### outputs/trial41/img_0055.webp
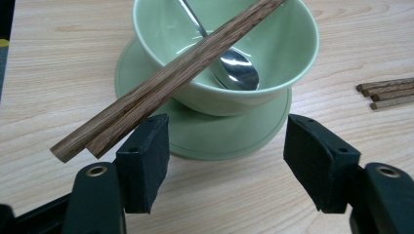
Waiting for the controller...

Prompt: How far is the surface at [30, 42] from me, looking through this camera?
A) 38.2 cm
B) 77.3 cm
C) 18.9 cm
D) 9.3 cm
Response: C

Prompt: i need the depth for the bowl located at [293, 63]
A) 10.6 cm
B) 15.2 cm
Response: B

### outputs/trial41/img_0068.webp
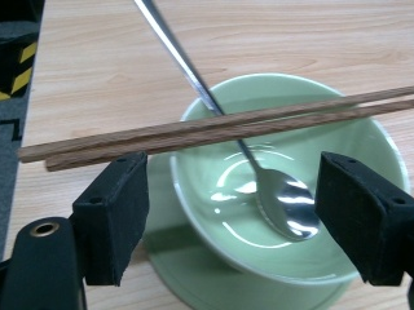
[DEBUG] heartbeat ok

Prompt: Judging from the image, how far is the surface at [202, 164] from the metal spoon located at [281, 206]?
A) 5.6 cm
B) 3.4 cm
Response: A

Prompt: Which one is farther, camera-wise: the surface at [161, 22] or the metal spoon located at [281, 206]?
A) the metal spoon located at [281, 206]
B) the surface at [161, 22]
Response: A

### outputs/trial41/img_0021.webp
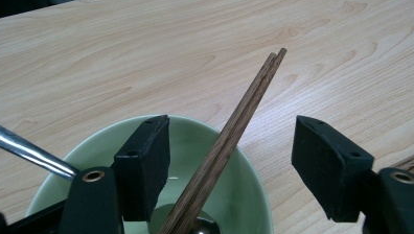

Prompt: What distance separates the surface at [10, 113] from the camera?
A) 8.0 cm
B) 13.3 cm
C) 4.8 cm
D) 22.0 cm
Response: D

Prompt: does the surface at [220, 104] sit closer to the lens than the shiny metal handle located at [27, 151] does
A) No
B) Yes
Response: A

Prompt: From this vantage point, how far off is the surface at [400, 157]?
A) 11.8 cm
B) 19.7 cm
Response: B

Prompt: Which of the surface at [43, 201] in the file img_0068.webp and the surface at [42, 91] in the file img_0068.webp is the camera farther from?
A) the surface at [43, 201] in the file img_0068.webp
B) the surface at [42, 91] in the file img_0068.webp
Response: B

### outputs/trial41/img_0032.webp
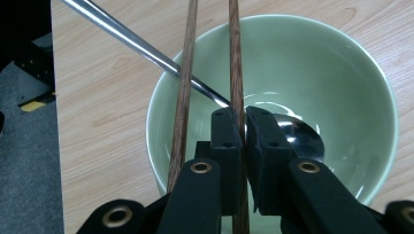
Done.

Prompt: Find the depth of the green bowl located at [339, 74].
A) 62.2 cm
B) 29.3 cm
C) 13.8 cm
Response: C

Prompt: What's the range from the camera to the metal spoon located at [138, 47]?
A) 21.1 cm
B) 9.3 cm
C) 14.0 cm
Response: C

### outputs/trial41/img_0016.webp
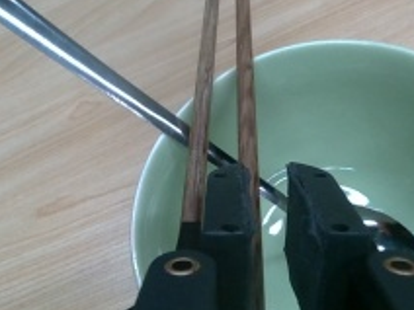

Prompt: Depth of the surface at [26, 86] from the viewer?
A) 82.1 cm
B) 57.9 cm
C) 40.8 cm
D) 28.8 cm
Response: D

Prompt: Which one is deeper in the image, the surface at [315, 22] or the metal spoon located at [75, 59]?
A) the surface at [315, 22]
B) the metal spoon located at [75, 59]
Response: A

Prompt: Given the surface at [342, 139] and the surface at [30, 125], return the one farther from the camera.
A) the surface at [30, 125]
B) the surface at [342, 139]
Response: A

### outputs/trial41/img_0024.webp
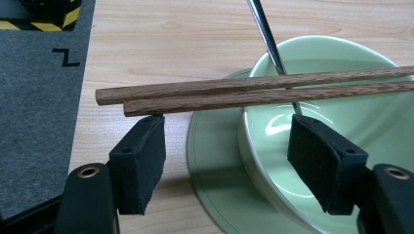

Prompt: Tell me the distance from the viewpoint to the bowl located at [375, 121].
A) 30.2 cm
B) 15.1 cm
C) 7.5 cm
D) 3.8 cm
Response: B

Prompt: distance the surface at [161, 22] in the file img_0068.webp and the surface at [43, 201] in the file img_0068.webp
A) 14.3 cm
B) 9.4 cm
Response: A

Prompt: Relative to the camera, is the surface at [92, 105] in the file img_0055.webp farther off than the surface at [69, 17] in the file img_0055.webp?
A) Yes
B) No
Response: B

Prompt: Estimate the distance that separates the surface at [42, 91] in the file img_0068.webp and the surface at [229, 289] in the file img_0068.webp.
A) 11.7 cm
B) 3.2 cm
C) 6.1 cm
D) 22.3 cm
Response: D

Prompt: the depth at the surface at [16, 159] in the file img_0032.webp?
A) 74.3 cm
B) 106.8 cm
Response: B

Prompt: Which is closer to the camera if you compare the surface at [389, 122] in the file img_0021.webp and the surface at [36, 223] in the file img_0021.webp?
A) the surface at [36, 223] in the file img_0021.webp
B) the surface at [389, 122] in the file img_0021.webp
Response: A

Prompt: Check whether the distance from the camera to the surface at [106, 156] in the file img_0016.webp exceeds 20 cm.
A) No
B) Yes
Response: B

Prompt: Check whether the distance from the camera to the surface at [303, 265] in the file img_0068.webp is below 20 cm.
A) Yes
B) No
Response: A

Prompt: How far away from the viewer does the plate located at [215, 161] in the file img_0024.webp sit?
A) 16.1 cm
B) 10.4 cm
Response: A

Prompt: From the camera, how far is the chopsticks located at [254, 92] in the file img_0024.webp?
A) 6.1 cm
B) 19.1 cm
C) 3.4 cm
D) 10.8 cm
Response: D

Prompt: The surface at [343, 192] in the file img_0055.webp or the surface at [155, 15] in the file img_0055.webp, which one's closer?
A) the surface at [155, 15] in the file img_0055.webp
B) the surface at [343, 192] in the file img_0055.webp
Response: B

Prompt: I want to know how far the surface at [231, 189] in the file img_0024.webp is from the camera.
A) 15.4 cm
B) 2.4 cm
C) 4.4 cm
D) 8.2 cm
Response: A

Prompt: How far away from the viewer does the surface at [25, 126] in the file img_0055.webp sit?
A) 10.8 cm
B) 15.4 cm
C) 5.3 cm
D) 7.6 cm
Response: B

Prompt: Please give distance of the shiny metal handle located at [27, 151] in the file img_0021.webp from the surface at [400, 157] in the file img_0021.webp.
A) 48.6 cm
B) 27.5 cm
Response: B

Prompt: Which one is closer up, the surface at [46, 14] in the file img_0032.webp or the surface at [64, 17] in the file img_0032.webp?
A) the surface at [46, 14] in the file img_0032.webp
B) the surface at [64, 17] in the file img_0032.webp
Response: B

